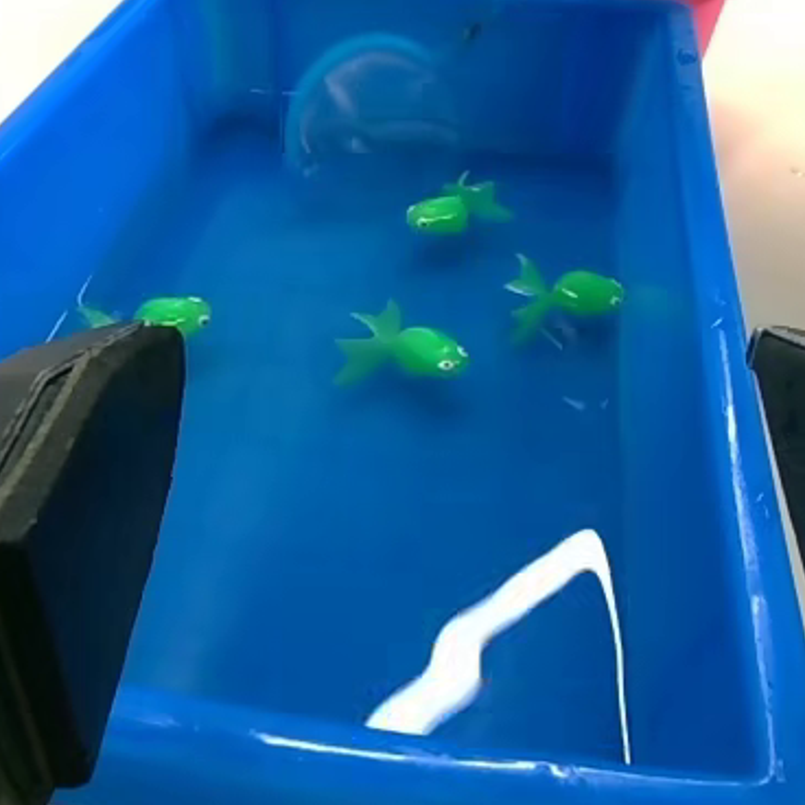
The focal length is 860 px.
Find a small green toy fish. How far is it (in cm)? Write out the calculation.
Position in the image: (425, 353)
Edges: (337, 344), (448, 336)
Size in pixels = sqrt((448 - 337)**2 + (344 - 336)**2) = 111 px
Real size ~ 3.5 cm
Depth = focal length * real size / size in pixels = 860 * 3.5 / 111 = 27.1 cm
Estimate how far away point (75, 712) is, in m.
0.066
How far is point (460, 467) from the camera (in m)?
0.234
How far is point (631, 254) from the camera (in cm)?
27.2
